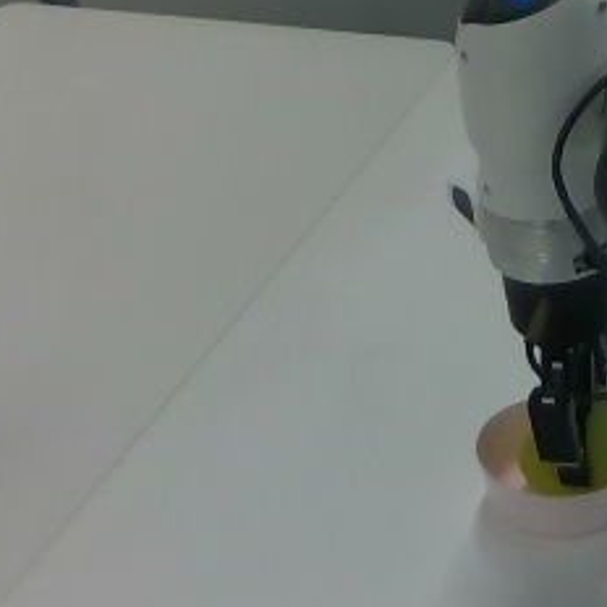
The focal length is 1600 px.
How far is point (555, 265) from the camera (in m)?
0.946
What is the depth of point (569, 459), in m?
1.023
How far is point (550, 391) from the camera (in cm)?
99.9
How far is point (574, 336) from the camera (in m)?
0.990
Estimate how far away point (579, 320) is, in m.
0.982
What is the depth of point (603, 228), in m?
0.942
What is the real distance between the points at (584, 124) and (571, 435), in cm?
21.0
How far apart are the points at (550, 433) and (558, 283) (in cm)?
9.4
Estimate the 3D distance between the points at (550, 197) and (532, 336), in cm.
11.3
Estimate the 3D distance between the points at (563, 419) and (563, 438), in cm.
1.8
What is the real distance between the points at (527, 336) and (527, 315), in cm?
1.8
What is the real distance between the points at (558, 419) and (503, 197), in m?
0.152
